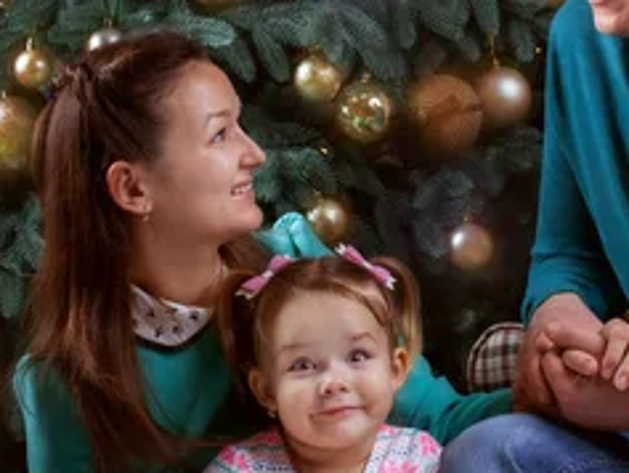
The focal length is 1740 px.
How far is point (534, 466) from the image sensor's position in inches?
77.3

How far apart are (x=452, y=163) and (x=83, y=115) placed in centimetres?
93

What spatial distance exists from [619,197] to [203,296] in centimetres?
51

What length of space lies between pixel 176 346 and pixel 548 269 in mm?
492

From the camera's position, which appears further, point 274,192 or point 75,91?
point 274,192

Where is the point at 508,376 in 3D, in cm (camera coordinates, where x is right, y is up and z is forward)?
(27, -19, 238)

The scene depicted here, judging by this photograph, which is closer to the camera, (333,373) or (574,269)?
(333,373)

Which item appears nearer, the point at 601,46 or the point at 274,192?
the point at 601,46

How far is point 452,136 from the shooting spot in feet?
8.88

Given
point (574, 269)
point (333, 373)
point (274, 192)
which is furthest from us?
point (274, 192)

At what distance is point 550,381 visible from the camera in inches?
78.5

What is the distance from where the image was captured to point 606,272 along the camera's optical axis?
2.20 m

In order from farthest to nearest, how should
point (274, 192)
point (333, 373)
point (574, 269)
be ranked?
point (274, 192)
point (574, 269)
point (333, 373)

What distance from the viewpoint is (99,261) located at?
6.41ft

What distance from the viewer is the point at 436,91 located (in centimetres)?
268

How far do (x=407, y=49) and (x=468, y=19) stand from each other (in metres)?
0.11

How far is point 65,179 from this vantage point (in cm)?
197

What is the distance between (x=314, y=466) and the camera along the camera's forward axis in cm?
191

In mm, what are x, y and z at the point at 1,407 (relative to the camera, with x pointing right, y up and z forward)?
(-471, -259, 2686)

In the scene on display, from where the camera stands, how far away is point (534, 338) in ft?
6.65

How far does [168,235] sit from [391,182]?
0.95 meters

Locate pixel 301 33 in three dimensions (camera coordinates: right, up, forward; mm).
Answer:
(-19, 296, 2556)

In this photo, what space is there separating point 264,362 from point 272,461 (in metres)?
0.11
